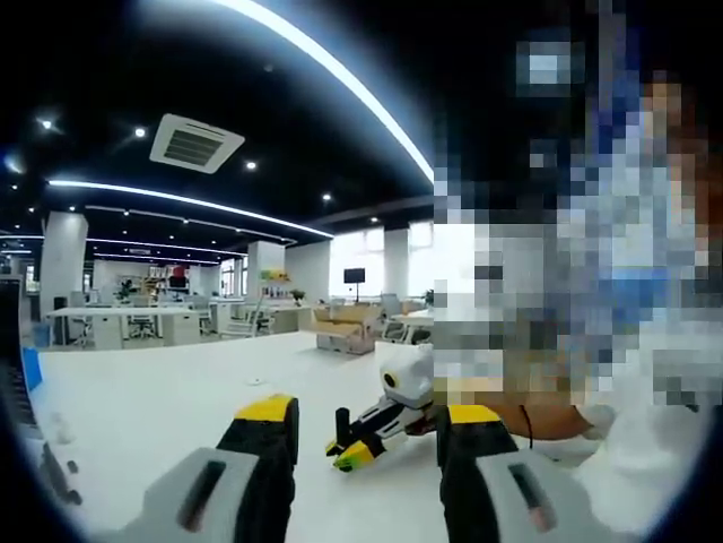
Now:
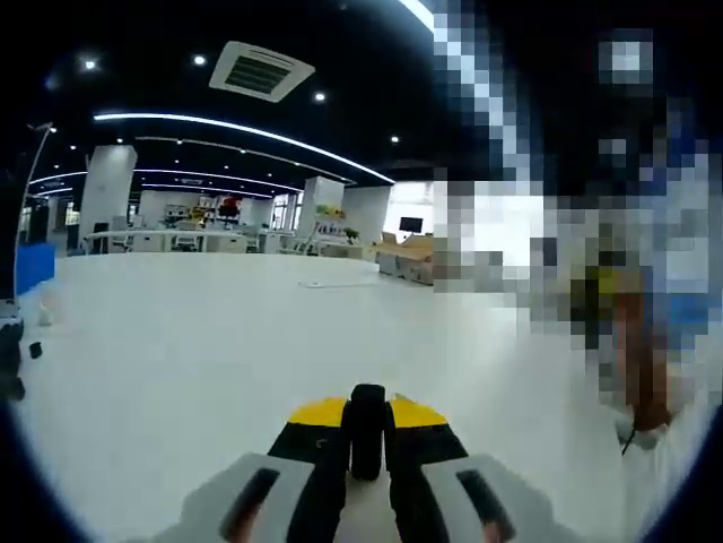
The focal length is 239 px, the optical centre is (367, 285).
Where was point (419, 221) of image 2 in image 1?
[362, 270]
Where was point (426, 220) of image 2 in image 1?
[368, 269]
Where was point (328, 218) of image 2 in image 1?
[273, 283]
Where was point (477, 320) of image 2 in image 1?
hidden
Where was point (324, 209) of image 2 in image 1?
[268, 275]
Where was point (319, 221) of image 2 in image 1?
[265, 286]
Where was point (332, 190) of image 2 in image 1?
[274, 254]
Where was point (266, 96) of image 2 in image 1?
[201, 168]
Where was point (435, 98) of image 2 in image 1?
[361, 151]
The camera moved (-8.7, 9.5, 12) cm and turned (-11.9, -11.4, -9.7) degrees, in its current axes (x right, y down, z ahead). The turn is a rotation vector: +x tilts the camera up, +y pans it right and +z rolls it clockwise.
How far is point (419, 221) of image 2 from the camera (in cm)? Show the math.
Same point in image 1: (362, 270)
Lens distortion: small
Without the rotation = (362, 270) rotated by (11.9, 11.4, 9.7) degrees = (418, 222)
Shift in x = 418 - 419 = -1 px, too small to triangulate
Depth: about 599.6 cm
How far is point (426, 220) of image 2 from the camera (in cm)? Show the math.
Same point in image 1: (368, 269)
Lens distortion: small
Without the rotation = (368, 269) rotated by (11.9, 11.4, 9.7) degrees = (424, 221)
Shift in x = 424 - 426 = -2 px, too small to triangulate
Depth: about 604.6 cm
